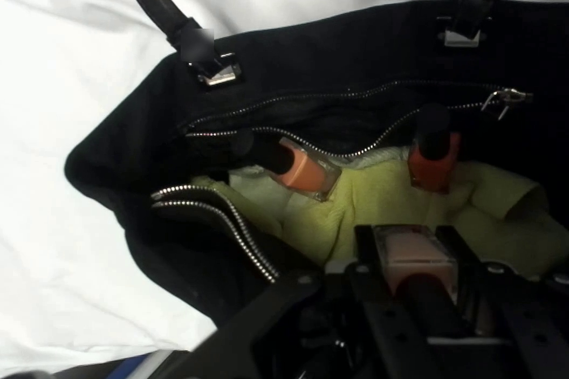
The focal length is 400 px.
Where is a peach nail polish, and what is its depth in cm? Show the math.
Location: (300, 169)
Opposite edges: (274, 179), (293, 141)
Apparent span = √((293 - 274)² + (179 - 141)²) = 42 px
Actual span ≈ 2.6 cm
Depth = focal length × actual span / apparent span = 400 × 2.6 / 42 = 24.8 cm
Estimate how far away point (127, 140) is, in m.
0.208
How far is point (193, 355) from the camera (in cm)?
8.9
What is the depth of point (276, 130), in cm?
24.6
